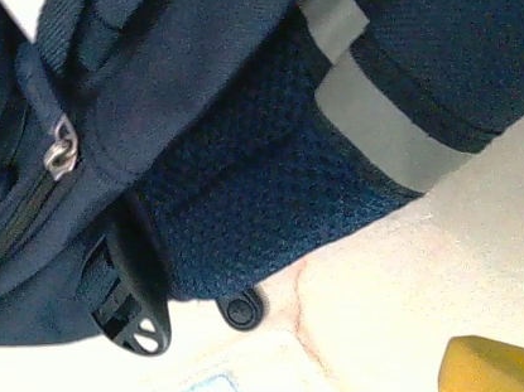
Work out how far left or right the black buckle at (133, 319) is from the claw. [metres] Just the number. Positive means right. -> -0.019
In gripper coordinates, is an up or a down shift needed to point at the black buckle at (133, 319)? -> down
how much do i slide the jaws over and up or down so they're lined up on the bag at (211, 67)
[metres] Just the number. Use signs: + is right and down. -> [0.002, -0.046]
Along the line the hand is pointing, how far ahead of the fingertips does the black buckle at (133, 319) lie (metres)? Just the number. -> 0.037
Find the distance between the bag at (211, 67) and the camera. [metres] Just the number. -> 0.106
